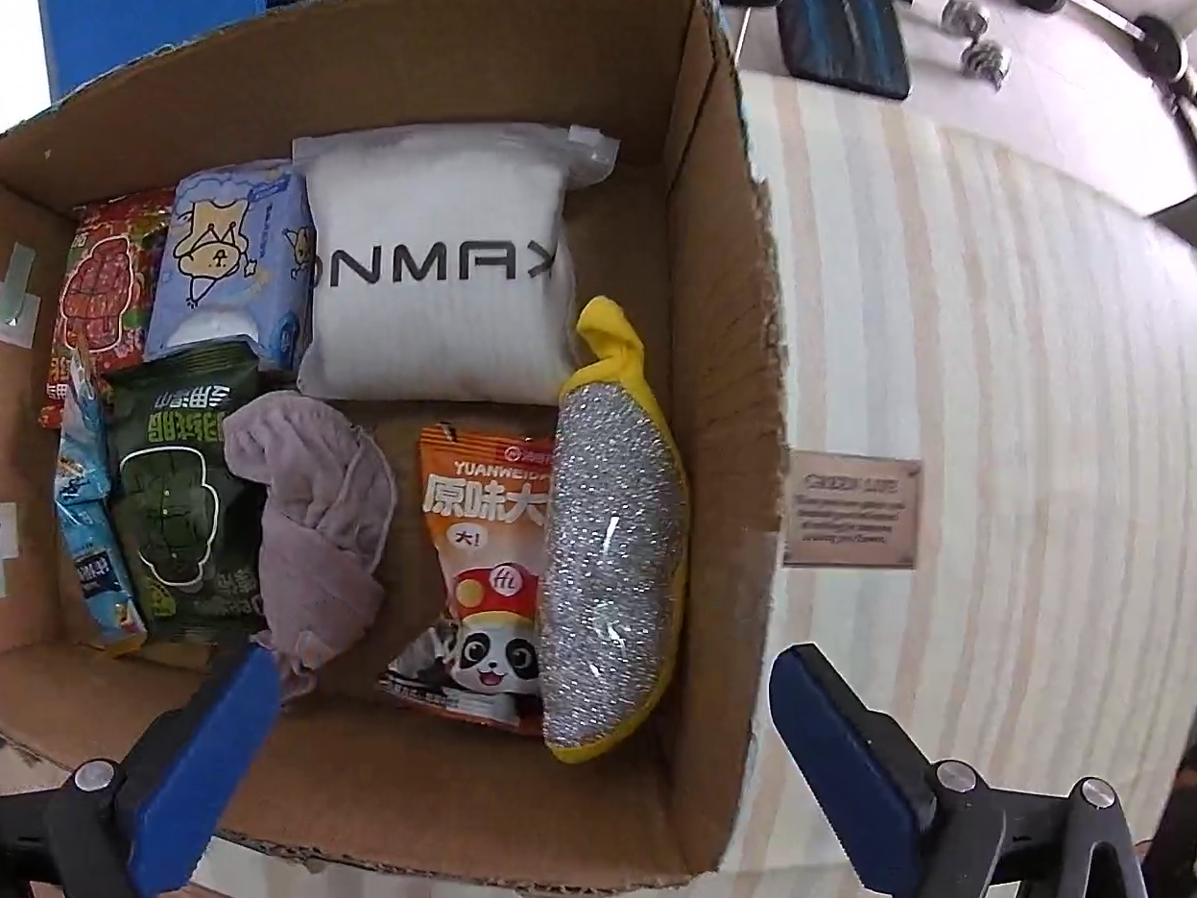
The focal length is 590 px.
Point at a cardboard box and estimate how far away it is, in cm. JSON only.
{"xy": [359, 777], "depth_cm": 16.1}
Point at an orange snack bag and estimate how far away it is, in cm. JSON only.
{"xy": [470, 665], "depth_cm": 17.7}
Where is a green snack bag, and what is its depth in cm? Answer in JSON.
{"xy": [188, 521], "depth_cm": 19.0}
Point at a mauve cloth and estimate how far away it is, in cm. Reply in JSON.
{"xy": [326, 478], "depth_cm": 18.5}
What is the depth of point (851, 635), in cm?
21.2
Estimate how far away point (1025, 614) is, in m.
0.20
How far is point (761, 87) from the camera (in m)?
0.22
